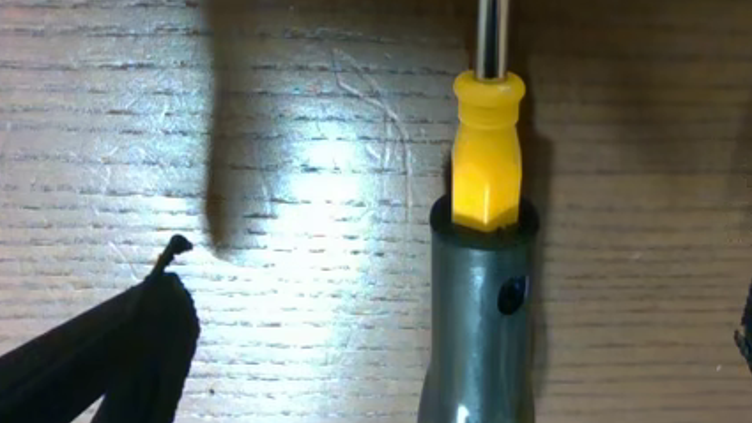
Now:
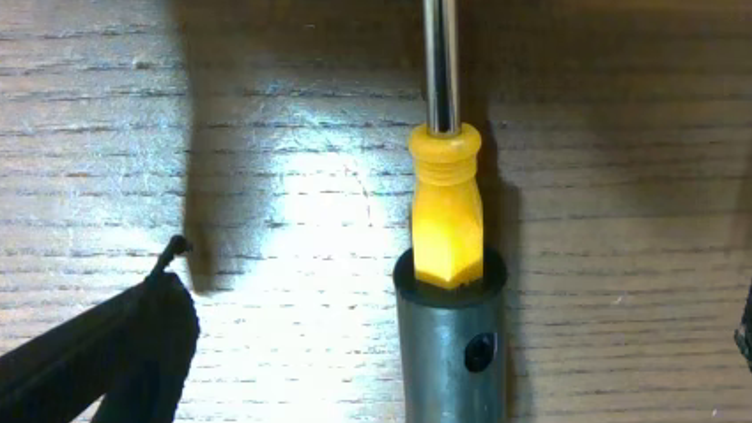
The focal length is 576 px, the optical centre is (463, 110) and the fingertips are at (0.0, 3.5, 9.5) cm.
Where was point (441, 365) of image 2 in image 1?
[474, 306]
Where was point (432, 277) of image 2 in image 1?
[470, 220]
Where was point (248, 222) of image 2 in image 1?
[285, 165]
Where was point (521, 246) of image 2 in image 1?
[548, 199]
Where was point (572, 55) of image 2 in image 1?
[611, 11]
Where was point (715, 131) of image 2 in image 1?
[741, 92]
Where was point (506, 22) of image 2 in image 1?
out of view
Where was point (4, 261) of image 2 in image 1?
[40, 196]
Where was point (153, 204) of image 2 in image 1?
[192, 144]
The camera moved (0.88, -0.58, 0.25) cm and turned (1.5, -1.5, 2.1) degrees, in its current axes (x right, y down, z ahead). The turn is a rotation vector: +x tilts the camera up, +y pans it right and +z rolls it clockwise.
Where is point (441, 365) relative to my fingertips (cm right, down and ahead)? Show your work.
In image 1: (474, 306)
Lens distortion: small
Corrected for the turn = (474, 306) rotated by (-1.5, 1.5, -2.1) degrees = (497, 322)
Parallax in x = 497 - 441 = 56 px
Pixels from centre = 497 - 463 = 34 px
Depth = (focal length * move right - pixels from centre * move ahead) / parallax = (576 * 0.88 - 34 * 0.25) / 56 = (506.88 - 8.5) / 56 = 498.38 / 56 = 8.9 cm
Right of the camera = (x - centre x) * depth / focal length = (441 - 463) * 8.9 / 576 = -0.3 cm
Down from the camera = (y - centre y) * depth / focal length = (365 - 110) * 8.9 / 576 = 3.9 cm
From the fingertips = (right, down, depth) - fingertips = (-0.3, 3.9, 8.9) - (0.0, 3.5, 9.5) = (-0.3, 0.4, -0.6) cm
Between the fingers? yes
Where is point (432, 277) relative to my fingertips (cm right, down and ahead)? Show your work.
In image 1: (470, 220)
Lens distortion: small
Corrected for the turn = (470, 220) rotated by (-1.5, 1.5, -2.1) degrees = (489, 235)
Parallax in x = 489 - 432 = 57 px
Pixels from centre = 489 - 463 = 26 px
Depth = (focal length * move right - pixels from centre * move ahead) / parallax = (576 * 0.88 - 26 * 0.25) / 57 = (506.88 - 6.5) / 57 = 500.38 / 57 = 8.8 cm
Right of the camera = (x - centre x) * depth / focal length = (432 - 463) * 8.8 / 576 = -0.5 cm
Down from the camera = (y - centre y) * depth / focal length = (277 - 110) * 8.8 / 576 = 2.6 cm
From the fingertips = (right, down, depth) - fingertips = (-0.5, 2.6, 8.8) - (0.0, 3.5, 9.5) = (-0.5, -0.9, -0.7) cm
Between the fingers? maybe
